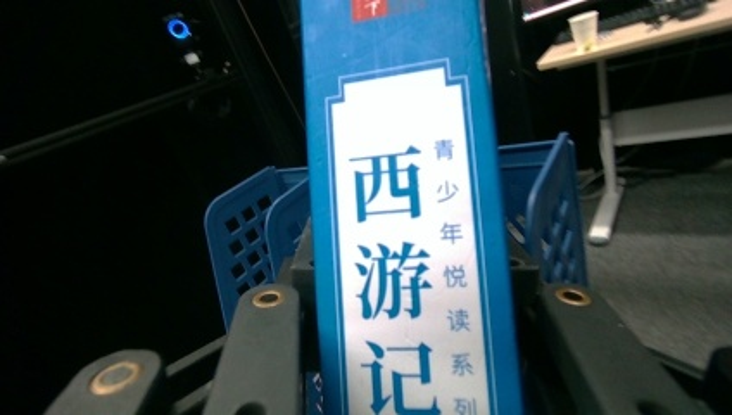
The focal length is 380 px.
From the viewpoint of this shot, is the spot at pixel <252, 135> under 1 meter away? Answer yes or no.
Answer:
no
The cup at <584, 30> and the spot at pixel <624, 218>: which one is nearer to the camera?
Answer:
cup at <584, 30>
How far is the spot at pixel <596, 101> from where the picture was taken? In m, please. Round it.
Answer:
1.6
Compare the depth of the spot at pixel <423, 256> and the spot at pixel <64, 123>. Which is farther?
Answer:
spot at pixel <64, 123>
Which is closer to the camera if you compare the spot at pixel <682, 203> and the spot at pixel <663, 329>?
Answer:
spot at pixel <663, 329>
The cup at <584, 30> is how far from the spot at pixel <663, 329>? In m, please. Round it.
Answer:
0.9
